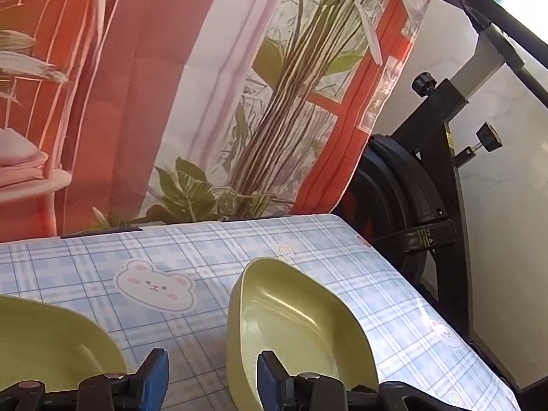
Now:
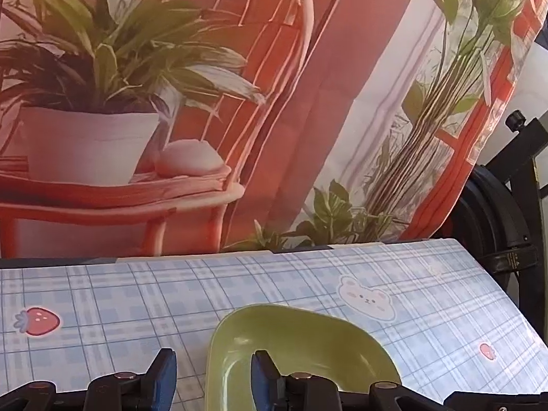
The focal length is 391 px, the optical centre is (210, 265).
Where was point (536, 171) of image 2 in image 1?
[450, 137]
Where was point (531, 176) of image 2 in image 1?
[444, 143]
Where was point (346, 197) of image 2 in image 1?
[202, 176]
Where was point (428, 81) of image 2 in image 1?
[285, 37]
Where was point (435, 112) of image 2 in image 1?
[302, 73]
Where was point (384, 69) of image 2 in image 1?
[216, 26]
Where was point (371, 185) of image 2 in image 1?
[233, 161]
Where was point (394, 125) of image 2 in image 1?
[246, 90]
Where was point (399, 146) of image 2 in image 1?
[258, 114]
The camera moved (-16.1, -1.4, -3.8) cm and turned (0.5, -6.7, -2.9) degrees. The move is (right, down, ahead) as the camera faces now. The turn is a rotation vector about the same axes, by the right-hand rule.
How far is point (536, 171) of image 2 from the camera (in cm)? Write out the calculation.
Same point in image 1: (450, 137)
Lens distortion: too large to triangulate
Depth: about 60.2 cm
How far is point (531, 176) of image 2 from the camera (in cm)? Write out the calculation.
Same point in image 1: (444, 143)
Lens distortion: too large to triangulate
Depth: about 60.9 cm
